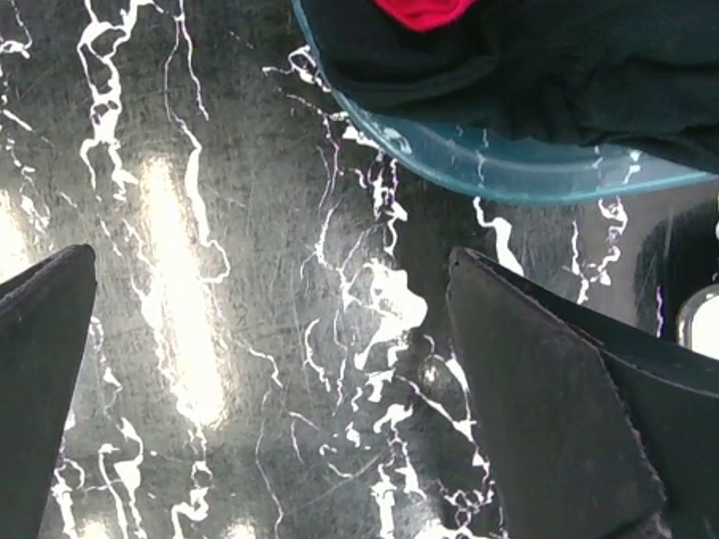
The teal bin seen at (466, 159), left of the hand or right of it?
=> right
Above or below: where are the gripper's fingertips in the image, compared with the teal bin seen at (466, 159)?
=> below
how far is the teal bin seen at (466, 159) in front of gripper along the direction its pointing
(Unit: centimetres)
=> ~5.2 cm
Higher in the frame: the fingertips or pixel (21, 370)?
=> the fingertips
